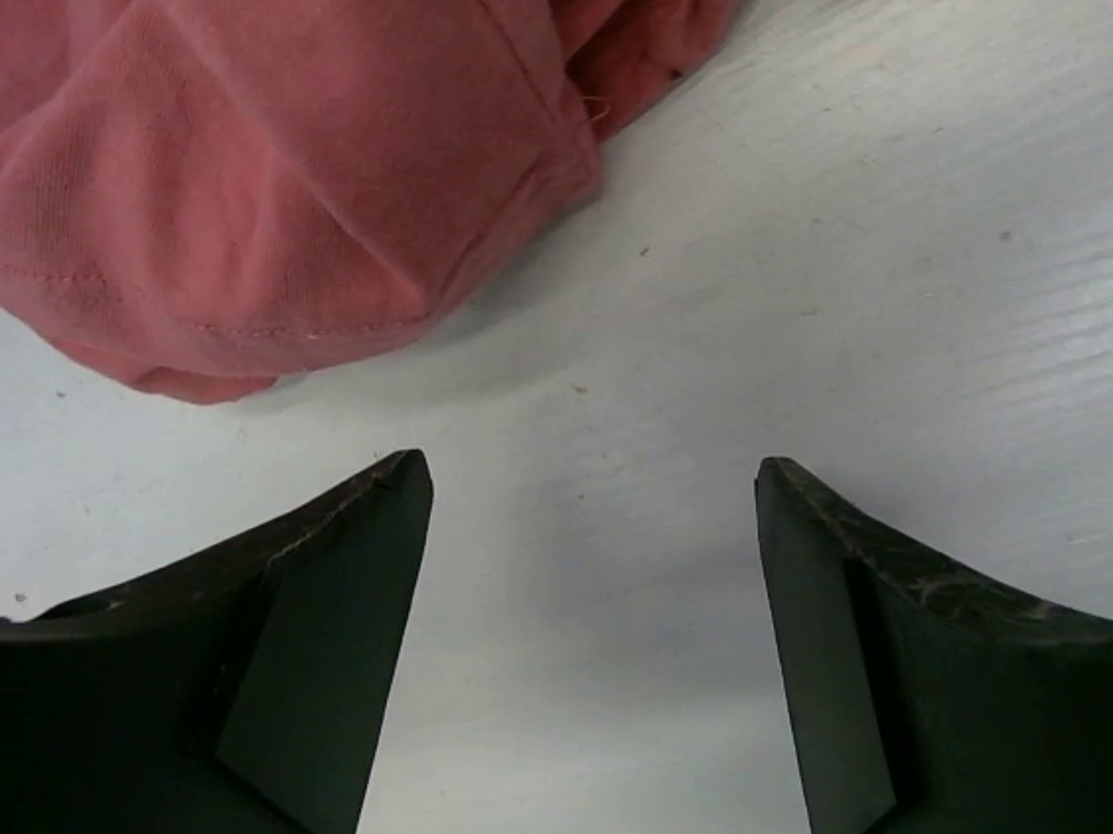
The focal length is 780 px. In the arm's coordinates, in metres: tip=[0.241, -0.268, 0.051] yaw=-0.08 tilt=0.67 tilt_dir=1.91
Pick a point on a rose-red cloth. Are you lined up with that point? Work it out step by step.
Rose-red cloth: at (291, 121)
Going straight down, the gripper lands at: (643, 415)
Error right in the image ≈ -0.033 m
Error up in the image ≈ 0.063 m
Image right, in the arm's axes = (cos(yaw), sin(yaw)) = (cos(-0.08), sin(-0.08)) = (0.997, -0.080)
Image up, in the arm's axes = (-sin(yaw), cos(yaw)) = (0.080, 0.997)
Move = error right · image right + error up · image up = -0.033 · (0.997, -0.080) + 0.063 · (0.080, 0.997) = (-0.028, 0.065) m
Target = tip + move = (0.241, -0.268) + (-0.028, 0.065) = (0.213, -0.203) m
Distance to move = √((-0.028)² + 0.065²) = 0.071 m
Lined up (within 0.02 m)? 0.071 ≥ 0.02, so no
